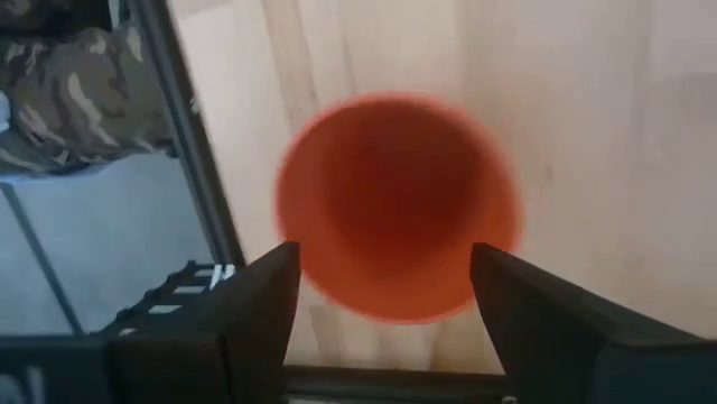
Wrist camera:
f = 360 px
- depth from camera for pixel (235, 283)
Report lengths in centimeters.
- Close to 7.5 centimeters.
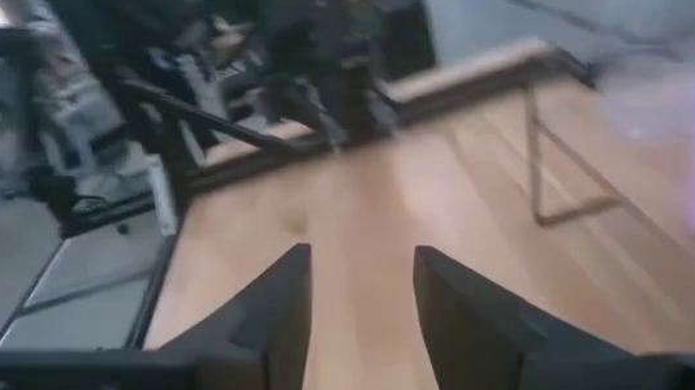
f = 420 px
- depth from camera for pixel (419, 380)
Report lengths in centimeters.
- Close to 38.2 centimeters.
